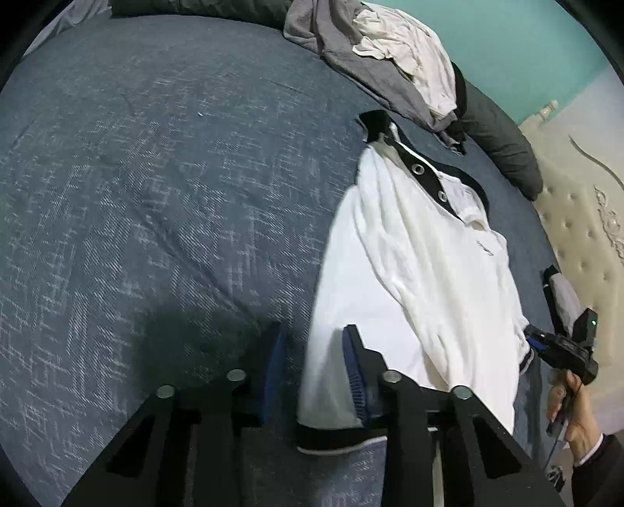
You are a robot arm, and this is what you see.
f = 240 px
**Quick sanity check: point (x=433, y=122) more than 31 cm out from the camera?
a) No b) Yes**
b) Yes

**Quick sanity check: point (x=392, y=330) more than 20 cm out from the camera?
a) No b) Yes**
a) No

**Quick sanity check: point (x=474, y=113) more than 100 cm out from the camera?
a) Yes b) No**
b) No

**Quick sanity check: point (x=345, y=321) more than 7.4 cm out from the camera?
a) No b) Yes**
b) Yes

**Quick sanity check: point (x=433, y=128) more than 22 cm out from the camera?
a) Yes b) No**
a) Yes

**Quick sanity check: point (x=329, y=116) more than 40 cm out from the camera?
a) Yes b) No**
b) No

